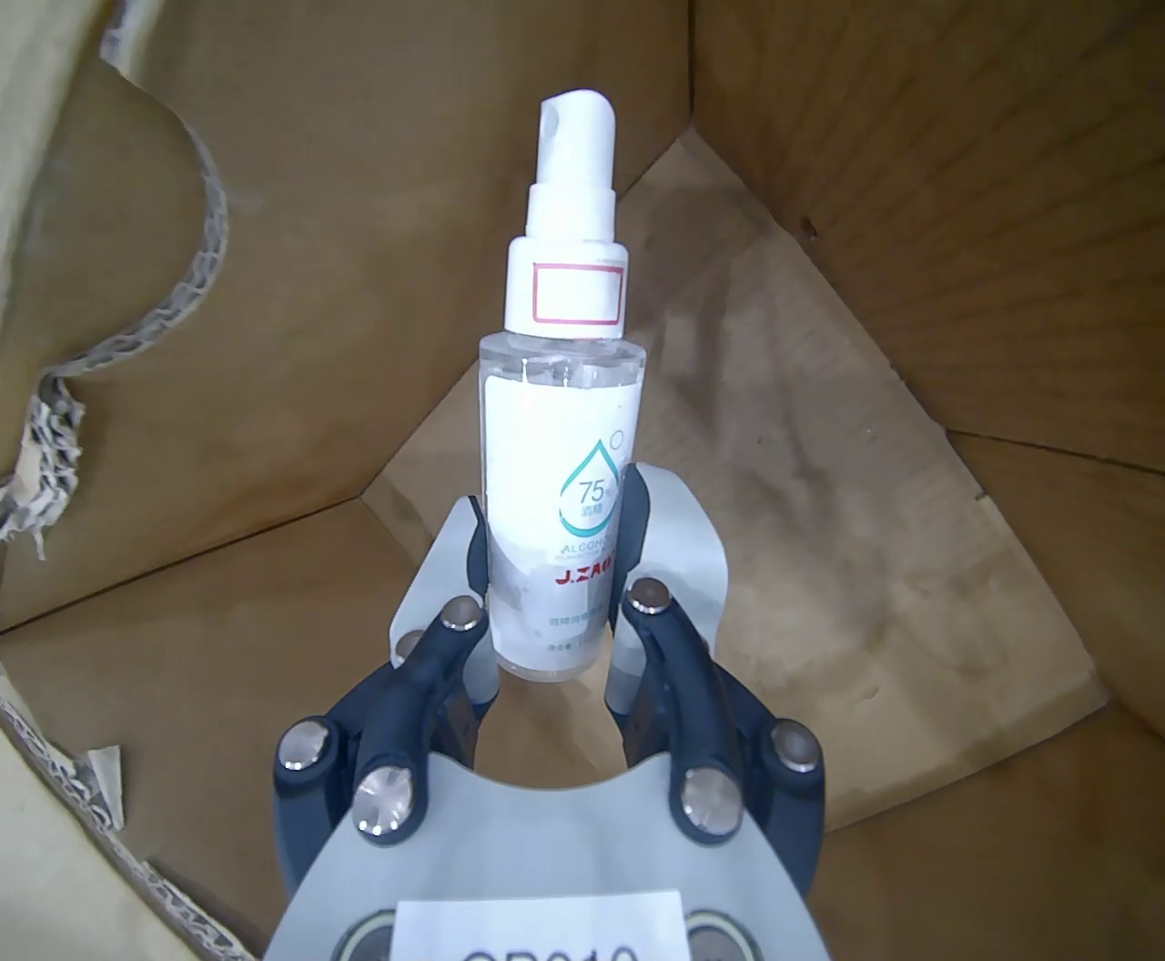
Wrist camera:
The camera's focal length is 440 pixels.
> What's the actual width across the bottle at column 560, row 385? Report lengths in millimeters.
35 millimeters
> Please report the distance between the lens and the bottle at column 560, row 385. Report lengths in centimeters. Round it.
9 centimeters
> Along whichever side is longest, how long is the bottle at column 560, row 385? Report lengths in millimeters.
132 millimeters
